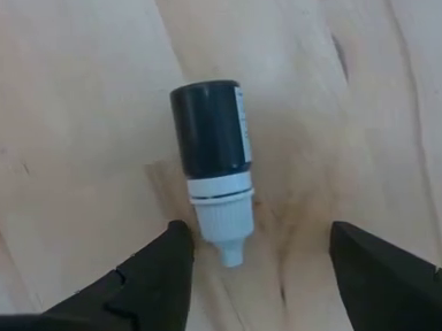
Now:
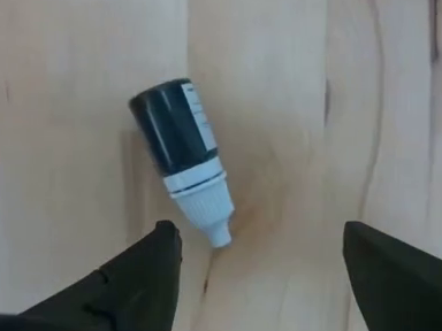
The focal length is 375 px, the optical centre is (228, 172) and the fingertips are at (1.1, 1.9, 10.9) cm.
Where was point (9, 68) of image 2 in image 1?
[20, 145]
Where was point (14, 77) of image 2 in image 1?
[27, 152]
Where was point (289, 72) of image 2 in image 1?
[289, 43]
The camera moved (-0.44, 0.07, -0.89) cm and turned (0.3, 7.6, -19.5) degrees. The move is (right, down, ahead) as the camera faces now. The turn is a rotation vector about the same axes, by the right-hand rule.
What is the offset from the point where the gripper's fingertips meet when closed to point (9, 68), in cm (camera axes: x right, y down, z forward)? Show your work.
Same point in image 1: (20, 145)
Lens distortion: small
With the camera's turn undone = (20, 145) rotated by (-0.3, -7.6, 19.5) degrees = (-26, 62)
Parallax in x = -26 - 9 = -35 px
Pixels from centre = -26 - 228 = -254 px
Depth = (focal length * move right - pixels from centre * move ahead) / parallax = (375 * (-0.44) - (-254) * (-0.89)) / (-35) = (-165 - 226.06) / (-35) = -391.06 / (-35) = 11.2 cm
Right of the camera = (x - centre x) * depth / focal length = (9 - 228) * 11.2 / 375 = -6.5 cm
Down from the camera = (y - centre y) * depth / focal length = (68 - 172) * 11.2 / 375 = -3.1 cm
Offset = (right, down, depth) - fingertips = (-6.5, -3.1, 11.2) - (1.1, 1.9, 10.9) = (-7.6, -5.0, 0.3) cm
Would the fingertips close on that exact spot? no
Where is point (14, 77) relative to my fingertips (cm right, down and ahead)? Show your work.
Same point in image 1: (27, 152)
Lens distortion: small
With the camera's turn undone = (27, 152) rotated by (-0.3, -7.6, 19.5) degrees = (-21, 72)
Parallax in x = -21 - 14 = -35 px
Pixels from centre = -21 - 228 = -249 px
Depth = (focal length * move right - pixels from centre * move ahead) / parallax = (375 * (-0.44) - (-249) * (-0.89)) / (-35) = (-165 - 221.61) / (-35) = -386.61 / (-35) = 11.0 cm
Right of the camera = (x - centre x) * depth / focal length = (14 - 228) * 11.0 / 375 = -6.3 cm
Down from the camera = (y - centre y) * depth / focal length = (77 - 172) * 11.0 / 375 = -2.8 cm
Offset = (right, down, depth) - fingertips = (-6.3, -2.8, 11.0) - (1.1, 1.9, 10.9) = (-7.4, -4.7, 0.1) cm
Would the fingertips close on that exact spot? no
